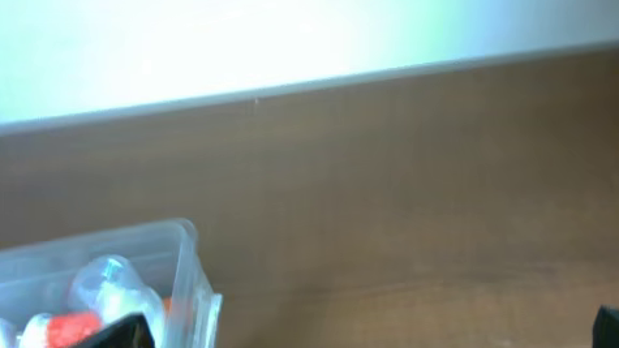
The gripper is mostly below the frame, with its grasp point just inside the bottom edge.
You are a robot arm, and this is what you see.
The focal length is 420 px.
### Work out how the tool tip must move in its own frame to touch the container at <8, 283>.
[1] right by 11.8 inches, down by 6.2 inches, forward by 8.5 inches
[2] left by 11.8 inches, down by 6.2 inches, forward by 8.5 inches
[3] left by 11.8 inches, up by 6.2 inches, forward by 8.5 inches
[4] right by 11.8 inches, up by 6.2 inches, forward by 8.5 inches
2

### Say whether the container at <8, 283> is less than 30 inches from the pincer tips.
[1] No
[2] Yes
2

